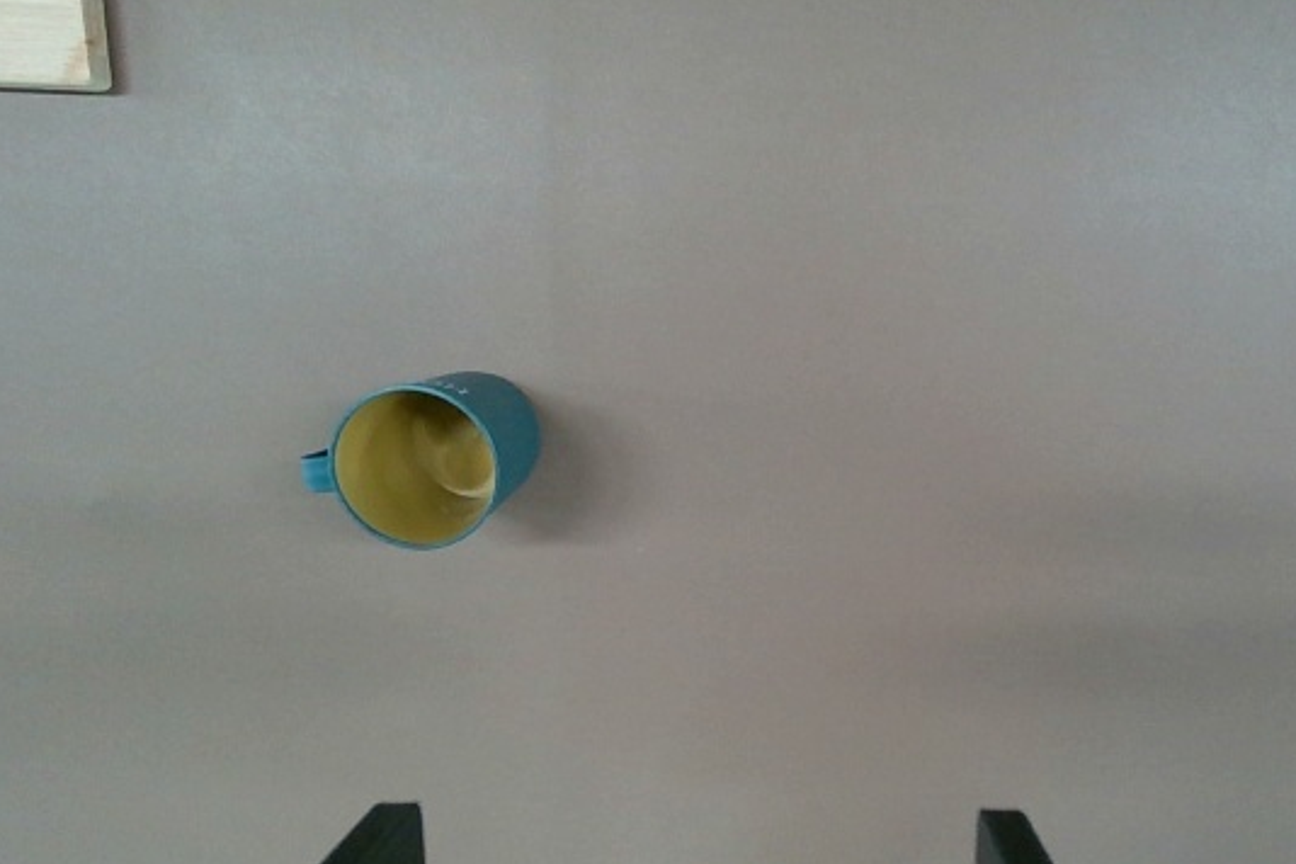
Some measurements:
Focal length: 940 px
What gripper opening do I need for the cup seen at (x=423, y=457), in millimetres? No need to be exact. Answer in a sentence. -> The cup seen at (x=423, y=457) measures 112 mm across.
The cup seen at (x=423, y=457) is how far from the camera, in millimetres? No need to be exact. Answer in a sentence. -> From the lens, the cup seen at (x=423, y=457) is about 544 mm away.
